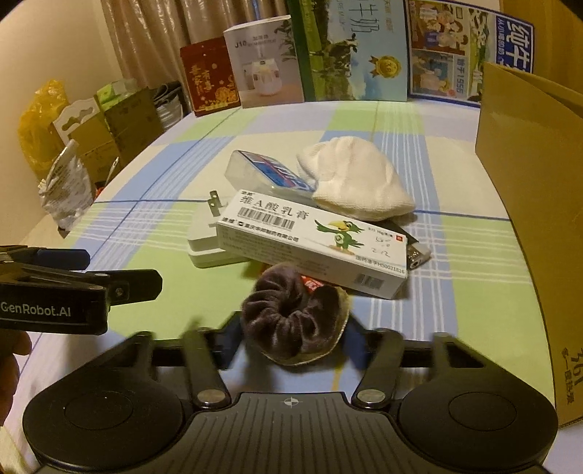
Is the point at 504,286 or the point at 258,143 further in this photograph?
the point at 258,143

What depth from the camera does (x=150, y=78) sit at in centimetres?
134.9

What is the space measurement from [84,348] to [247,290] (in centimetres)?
16.1

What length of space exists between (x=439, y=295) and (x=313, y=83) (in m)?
0.456

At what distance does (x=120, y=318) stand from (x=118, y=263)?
0.255 ft

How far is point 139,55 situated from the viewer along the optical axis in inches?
47.70

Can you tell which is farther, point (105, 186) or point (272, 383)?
point (105, 186)

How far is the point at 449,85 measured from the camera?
0.400 m

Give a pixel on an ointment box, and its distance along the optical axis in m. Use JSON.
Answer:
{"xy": [313, 241], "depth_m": 0.168}

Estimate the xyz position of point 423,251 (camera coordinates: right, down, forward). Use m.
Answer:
(0.100, -0.001, 0.190)

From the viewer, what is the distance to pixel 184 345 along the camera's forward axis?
0.085 meters

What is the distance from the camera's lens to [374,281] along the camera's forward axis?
0.552 feet

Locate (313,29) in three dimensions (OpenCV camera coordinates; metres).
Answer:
(0.038, -0.396, 0.364)

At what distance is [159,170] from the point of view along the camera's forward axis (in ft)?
1.262

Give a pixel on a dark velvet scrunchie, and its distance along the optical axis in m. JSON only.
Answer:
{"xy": [295, 321], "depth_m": 0.122}

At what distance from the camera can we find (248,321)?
126 mm

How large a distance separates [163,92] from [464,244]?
155.6 cm

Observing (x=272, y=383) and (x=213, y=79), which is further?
(x=213, y=79)

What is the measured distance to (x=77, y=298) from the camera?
0.086m
